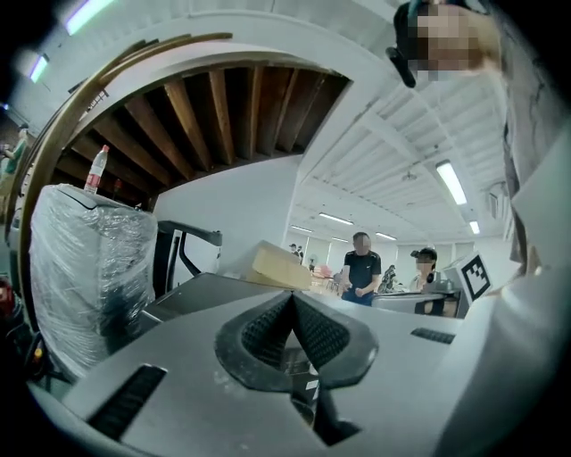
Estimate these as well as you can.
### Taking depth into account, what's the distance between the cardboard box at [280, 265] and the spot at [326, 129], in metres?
1.432 m

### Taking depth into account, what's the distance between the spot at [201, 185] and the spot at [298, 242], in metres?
4.565 m

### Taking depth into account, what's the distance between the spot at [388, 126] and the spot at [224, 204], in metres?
2.123 m

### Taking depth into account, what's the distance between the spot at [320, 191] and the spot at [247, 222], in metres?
2.059 m

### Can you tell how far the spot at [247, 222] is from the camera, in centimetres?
160.5 cm

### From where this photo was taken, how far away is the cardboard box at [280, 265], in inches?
44.4 in

